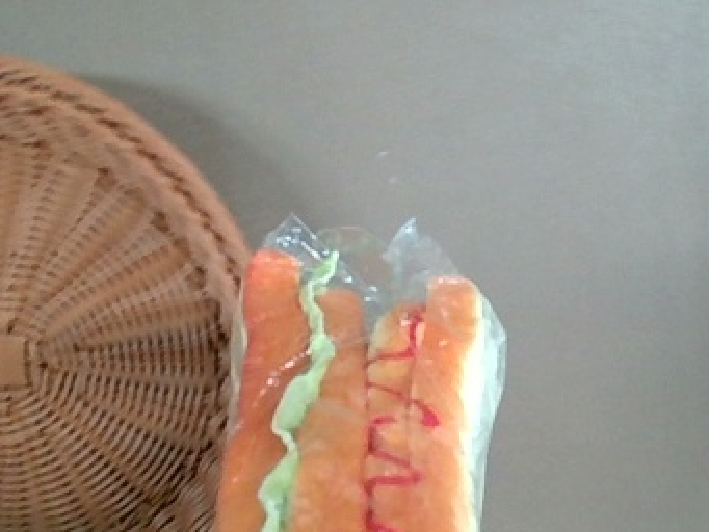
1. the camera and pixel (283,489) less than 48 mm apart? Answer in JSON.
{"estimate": false}
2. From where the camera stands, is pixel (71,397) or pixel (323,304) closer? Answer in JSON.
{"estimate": "pixel (323,304)"}
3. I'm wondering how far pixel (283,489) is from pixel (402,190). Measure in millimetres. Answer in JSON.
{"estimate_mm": 303}
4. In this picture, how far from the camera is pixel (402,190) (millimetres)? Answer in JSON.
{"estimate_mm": 409}
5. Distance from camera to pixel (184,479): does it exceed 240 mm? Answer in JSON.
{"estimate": true}
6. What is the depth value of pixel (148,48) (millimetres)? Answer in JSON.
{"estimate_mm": 410}
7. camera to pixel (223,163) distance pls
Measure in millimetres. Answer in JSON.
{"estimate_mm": 414}
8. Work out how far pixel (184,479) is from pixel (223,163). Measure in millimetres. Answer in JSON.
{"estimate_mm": 162}
